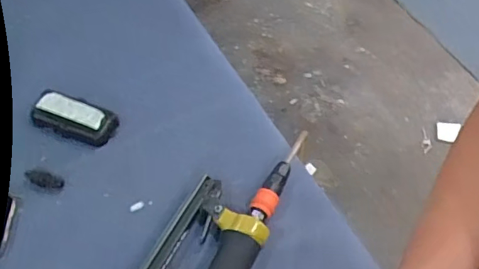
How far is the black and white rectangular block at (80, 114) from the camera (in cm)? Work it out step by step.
Endpoints: (33, 105), (113, 132)
Physical size: about 10.9 cm
Size in the image = sqrt((113 - 33)^2 + (132 - 105)^2) = 84 px
Focal length: about 480 px
Distance from the camera = focal length * physical size / size in the image = 480 * 10.9 / 84 = 62.3 cm
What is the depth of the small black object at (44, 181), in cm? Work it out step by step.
Endpoints: (25, 171), (62, 188)
Physical size: about 4.9 cm
Size in the image = sqrt((62 - 25)^2 + (188 - 171)^2) = 41 px
Distance from the camera = focal length * physical size / size in the image = 480 * 4.9 / 41 = 57.4 cm
